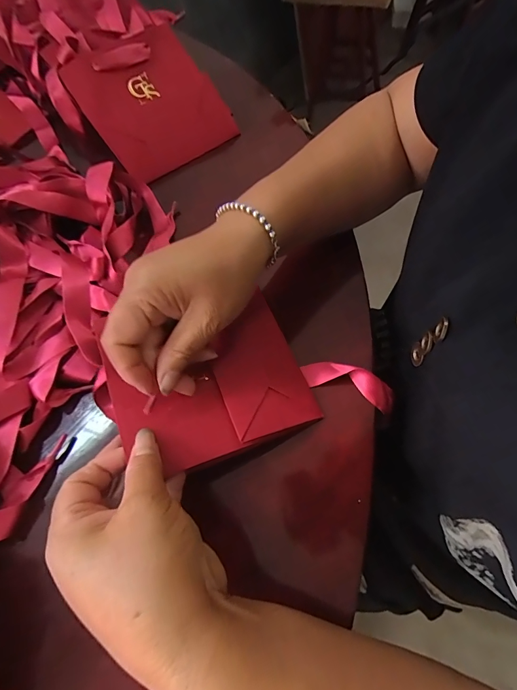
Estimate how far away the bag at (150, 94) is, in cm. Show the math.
Endpoints: (110, 42), (190, 162)
Physical span ~ 16.1 cm
Apparent span = sqrt((190 - 110)**2 + (162 - 42)**2) = 144 px
Focal length ~ 370 px
Distance = focal length * physical span / apparent span = 370 * 16.1 / 144 = 41.4 cm
